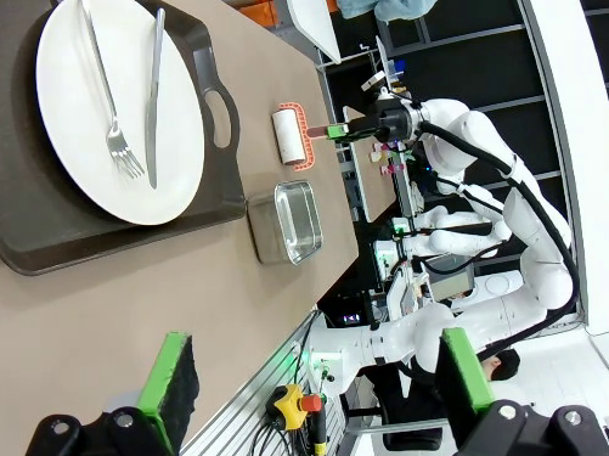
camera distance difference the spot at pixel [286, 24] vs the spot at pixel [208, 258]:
28.6 inches.
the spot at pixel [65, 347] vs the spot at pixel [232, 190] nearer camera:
The spot at pixel [65, 347].
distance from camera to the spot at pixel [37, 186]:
12.3 inches.
